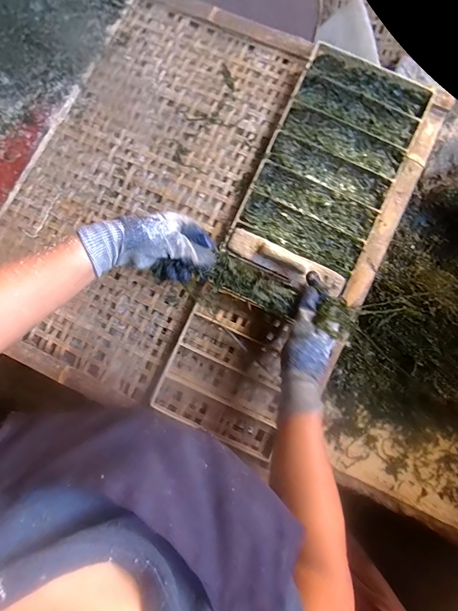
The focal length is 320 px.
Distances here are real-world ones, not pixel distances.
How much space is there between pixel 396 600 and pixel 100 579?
0.722 meters

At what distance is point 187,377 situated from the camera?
1.925 ft

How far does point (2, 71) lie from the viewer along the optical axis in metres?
0.621

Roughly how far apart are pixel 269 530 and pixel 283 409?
7.56 inches

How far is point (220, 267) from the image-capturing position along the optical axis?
1.571 ft

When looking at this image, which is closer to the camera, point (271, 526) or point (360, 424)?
point (271, 526)

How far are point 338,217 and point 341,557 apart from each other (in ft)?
1.607

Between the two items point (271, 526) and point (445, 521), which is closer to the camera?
point (271, 526)

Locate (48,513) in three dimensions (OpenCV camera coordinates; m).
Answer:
(-0.108, 0.125, 0.193)

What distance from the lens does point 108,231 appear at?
1.272 feet

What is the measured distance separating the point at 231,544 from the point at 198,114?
67.0 cm

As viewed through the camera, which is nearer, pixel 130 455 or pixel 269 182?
pixel 130 455

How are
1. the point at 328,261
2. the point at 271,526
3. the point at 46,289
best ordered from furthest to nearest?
the point at 328,261 > the point at 46,289 > the point at 271,526

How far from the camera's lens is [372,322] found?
0.680 meters

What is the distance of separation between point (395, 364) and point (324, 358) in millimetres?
304

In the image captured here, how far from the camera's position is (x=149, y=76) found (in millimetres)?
642

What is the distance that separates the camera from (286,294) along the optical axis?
0.487 m

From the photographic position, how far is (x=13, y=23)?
0.583 metres

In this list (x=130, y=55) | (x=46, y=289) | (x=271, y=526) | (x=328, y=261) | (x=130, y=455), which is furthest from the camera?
(x=130, y=55)

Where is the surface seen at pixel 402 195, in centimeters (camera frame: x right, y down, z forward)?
(32.1, -20.3, 59.2)

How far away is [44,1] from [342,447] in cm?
98.5

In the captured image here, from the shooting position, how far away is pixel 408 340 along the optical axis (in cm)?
65.5

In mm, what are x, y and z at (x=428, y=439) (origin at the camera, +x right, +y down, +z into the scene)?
(398, 267, 641)
